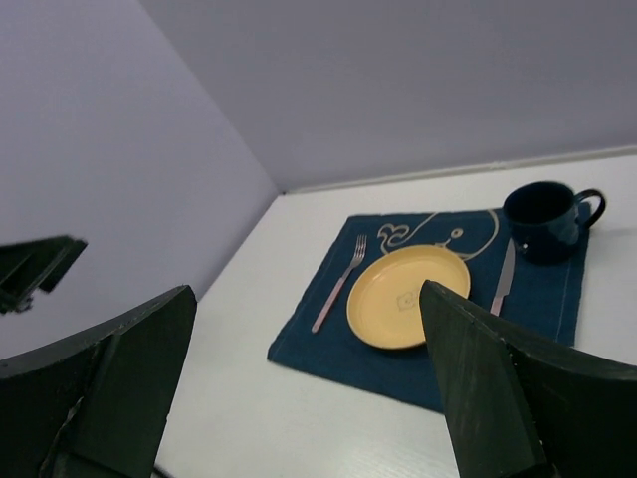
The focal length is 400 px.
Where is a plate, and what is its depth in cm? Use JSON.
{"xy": [383, 309], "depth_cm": 63.2}
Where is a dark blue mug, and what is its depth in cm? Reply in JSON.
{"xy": [540, 211], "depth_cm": 55.4}
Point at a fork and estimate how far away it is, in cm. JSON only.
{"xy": [361, 241], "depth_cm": 79.2}
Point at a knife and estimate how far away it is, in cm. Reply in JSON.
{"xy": [503, 288], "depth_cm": 55.2}
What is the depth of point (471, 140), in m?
0.766
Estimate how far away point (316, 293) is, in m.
0.748
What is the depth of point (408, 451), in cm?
46.5
